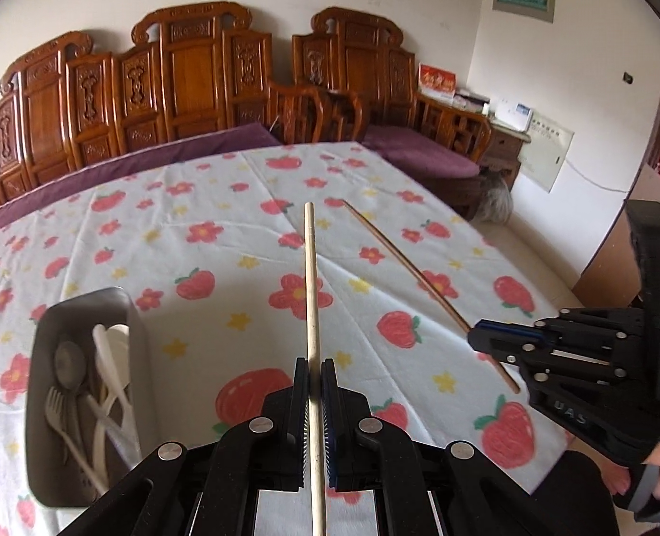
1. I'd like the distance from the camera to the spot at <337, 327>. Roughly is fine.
30 cm
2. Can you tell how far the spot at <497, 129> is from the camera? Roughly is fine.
124 cm
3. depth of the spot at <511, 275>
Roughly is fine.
42 cm
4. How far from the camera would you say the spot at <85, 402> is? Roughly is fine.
19 cm
